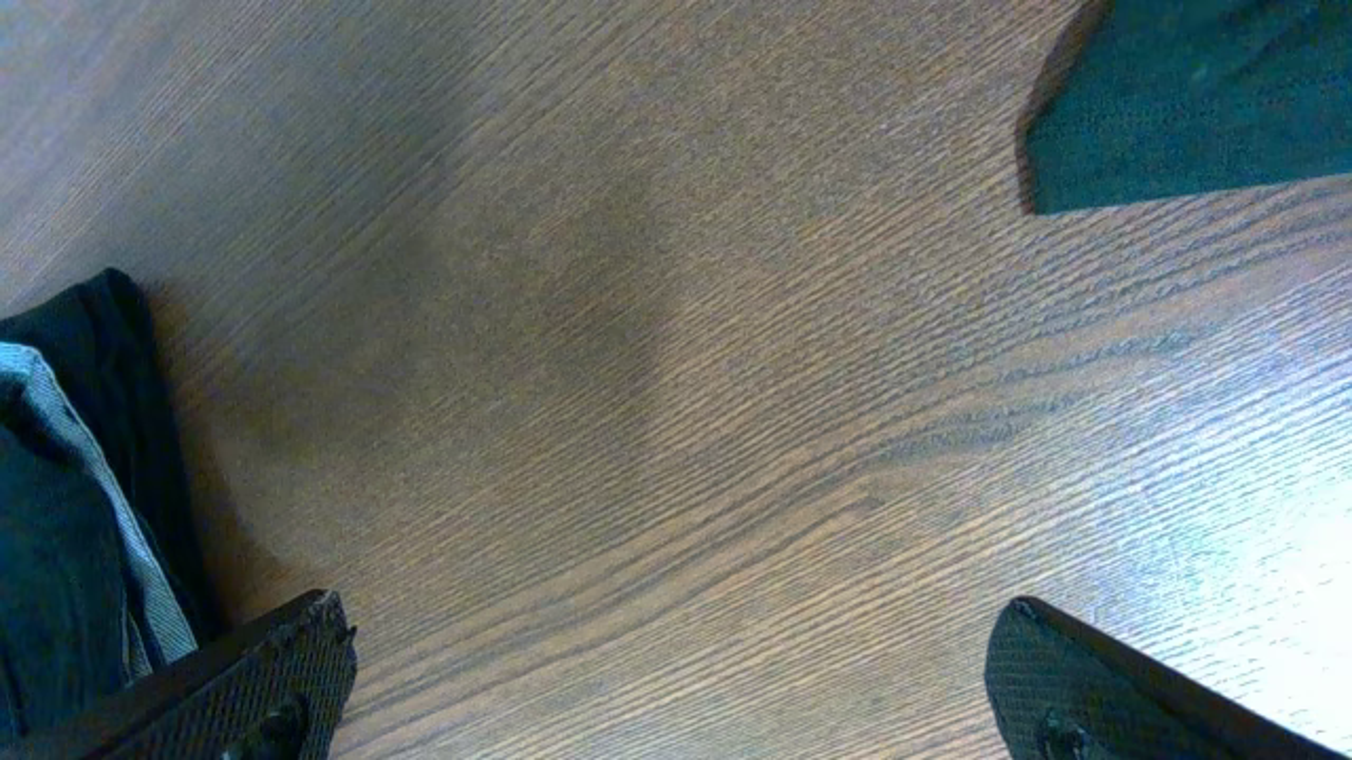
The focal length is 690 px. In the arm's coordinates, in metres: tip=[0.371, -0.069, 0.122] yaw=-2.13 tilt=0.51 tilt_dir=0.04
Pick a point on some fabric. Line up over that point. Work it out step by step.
Fabric: pixel (1198, 106)
Where the gripper would land: (795, 478)
Offset right in the image ≈ 0.108 m
Offset up in the image ≈ 0.106 m
Image right, in the arm's axes = (cos(yaw), sin(yaw)) = (cos(-2.13), sin(-2.13)) = (-0.531, -0.848)
Image up, in the arm's axes = (-sin(yaw), cos(yaw)) = (0.848, -0.531)
Move = offset right · image right + offset up · image up = 0.108 · (-0.531, -0.848) + 0.106 · (0.848, -0.531) = (0.033, -0.148) m
Goal = tip + move = (0.371, -0.069) + (0.033, -0.148) = (0.404, -0.217) m
Length of the move = √(0.033² + (-0.148)²) = 0.152 m
Lined up before moving (within 0.02 m)? 0.152 ≥ 0.02, so no
